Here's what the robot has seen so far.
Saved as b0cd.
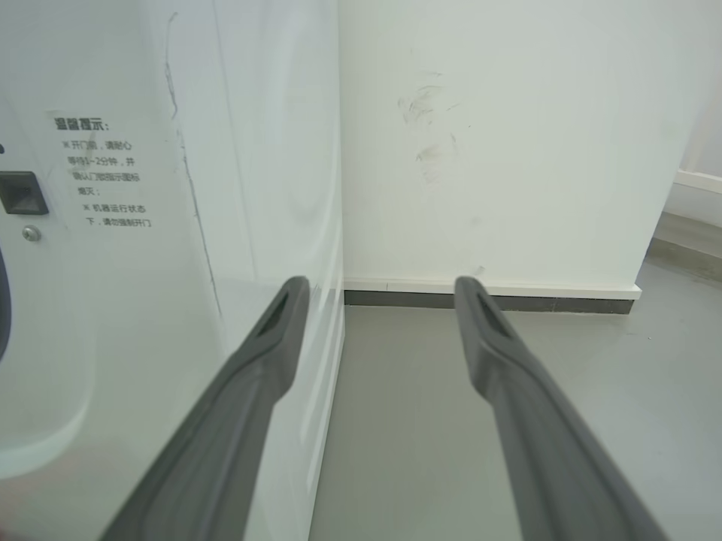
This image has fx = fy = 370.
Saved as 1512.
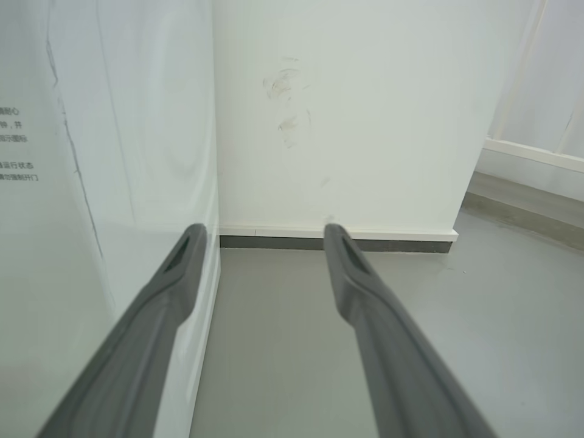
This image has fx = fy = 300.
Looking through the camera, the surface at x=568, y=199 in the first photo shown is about 76.0 centimeters away.
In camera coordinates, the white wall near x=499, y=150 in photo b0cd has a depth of 73.0 centimeters.
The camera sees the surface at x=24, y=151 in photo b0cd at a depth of 17.4 centimeters.
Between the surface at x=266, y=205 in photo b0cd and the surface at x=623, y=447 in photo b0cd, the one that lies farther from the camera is the surface at x=623, y=447 in photo b0cd.
